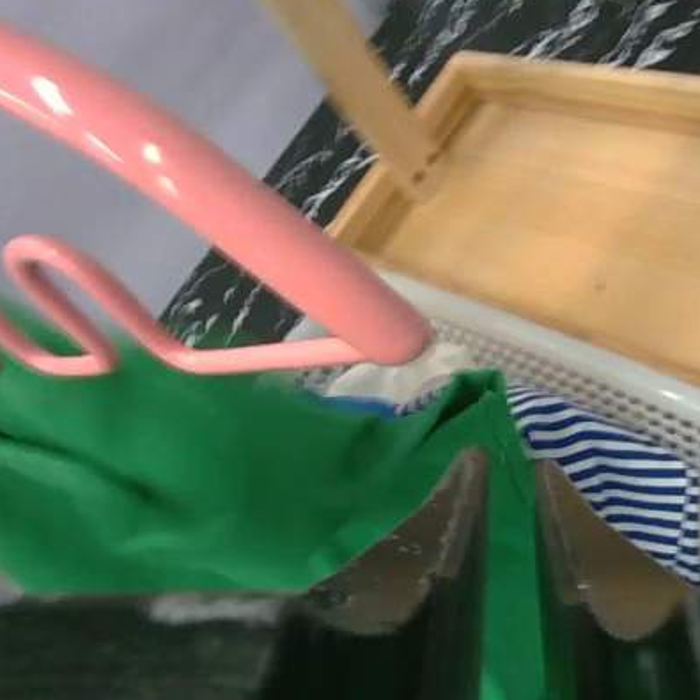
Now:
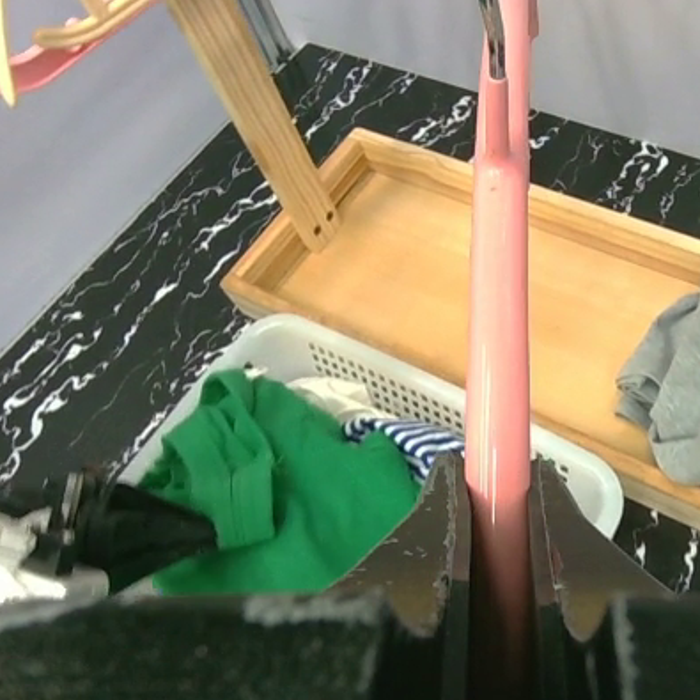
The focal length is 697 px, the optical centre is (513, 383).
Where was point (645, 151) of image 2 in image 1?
out of view
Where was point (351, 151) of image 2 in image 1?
[453, 79]
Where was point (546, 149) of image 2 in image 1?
[691, 37]
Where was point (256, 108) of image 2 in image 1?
[318, 29]
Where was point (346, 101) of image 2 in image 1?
[455, 33]
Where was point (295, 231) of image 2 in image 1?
[394, 181]
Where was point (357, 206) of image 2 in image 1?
[466, 145]
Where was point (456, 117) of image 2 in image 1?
[580, 22]
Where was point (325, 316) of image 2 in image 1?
[430, 274]
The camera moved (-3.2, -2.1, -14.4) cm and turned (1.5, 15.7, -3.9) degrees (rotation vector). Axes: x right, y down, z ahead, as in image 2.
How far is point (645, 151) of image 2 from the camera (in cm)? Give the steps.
Same point in image 1: out of view, so can't triangulate
Estimated depth ≈ 76.6 cm
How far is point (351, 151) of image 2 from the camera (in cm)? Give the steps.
Same point in image 1: (453, 79)
Lens distortion: small
Corrected for the turn = (453, 79) rotated by (-1.5, -15.7, 3.9) degrees = (275, 73)
Parallax in y = 73 − 151 = -78 px
Pixels from centre = 73 − 383 = -310 px
Depth = (focal length × move down − pixels from centre × move ahead) ÷ parallax = (697 × (-2.1) − (-310) × (-14.4)) ÷ (-78) = (-1463.7 − 4464) ÷ (-78) = -5927.7 ÷ (-78) = 76.0 cm
